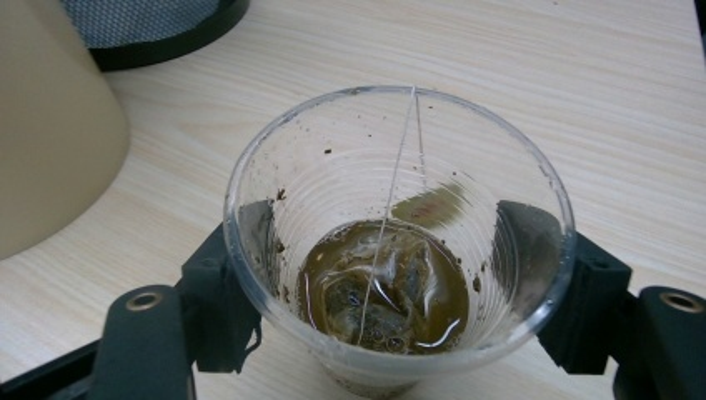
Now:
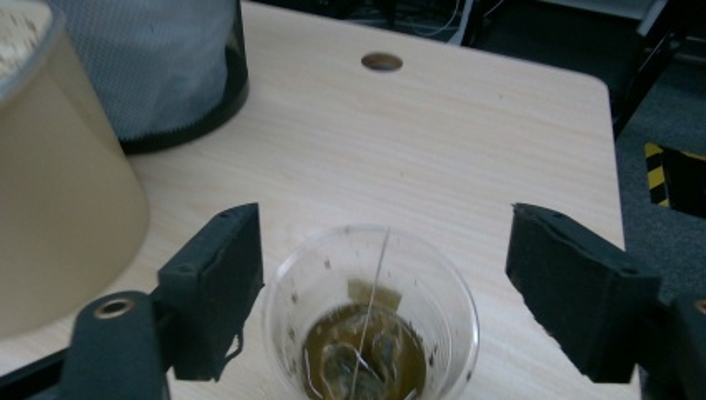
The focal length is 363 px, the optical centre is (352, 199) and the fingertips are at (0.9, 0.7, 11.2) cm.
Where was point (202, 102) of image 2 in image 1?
[192, 10]
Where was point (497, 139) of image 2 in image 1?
[552, 50]
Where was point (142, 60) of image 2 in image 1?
out of view
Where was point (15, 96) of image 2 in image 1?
out of view
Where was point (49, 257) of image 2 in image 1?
out of view
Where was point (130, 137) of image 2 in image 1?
[105, 45]
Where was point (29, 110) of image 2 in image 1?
out of view
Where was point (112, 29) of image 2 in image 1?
out of view
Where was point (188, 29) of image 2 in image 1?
out of view
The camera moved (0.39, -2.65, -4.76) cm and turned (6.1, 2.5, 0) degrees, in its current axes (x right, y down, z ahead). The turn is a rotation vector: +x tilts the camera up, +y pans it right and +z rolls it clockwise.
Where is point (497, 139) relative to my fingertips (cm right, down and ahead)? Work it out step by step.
In image 1: (552, 50)
Lens distortion: small
Corrected for the turn = (552, 50) rotated by (-6.1, -2.5, 0) degrees = (525, 96)
Parallax in y = 96 − 139 = -43 px
Pixels from centre = 96 − 199 = -103 px
Depth = (focal length × move down − pixels from centre × move ahead) / parallax = (363 × (-2.65) − (-103) × (-4.76)) / (-43) = (-961.95 − 490.28) / (-43) = -1452.23 / (-43) = 33.8 cm
Right of the camera = (x − centre x) × depth / focal length = (497 − 352) × 33.8 / 363 = 13.5 cm
Down from the camera = (y − centre y) × depth / focal length = (139 − 199) × 33.8 / 363 = -5.6 cm
Offset = (right, down, depth) − fingertips = (13.5, -5.6, 33.8) − (0.9, 0.7, 11.2) = (12.6, -6.3, 22.6) cm
Between the fingers? no
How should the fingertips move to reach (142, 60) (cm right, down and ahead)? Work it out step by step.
In image 1: out of view, so can't triangulate
Depth ≈ 25.7 cm
Right of the camera = (x − centre x) × depth / focal length = (142 − 352) × 25.7 / 363 = -14.9 cm
Down from the camera = (y − centre y) × depth / focal length = (60 − 199) × 25.7 / 363 = -9.8 cm
Offset = (right, down, depth) − fingertips = (-14.9, -9.8, 25.7) − (0.9, 0.7, 11.2) = (-15.8, -10.5, 14.5) cm
Between the fingers? no
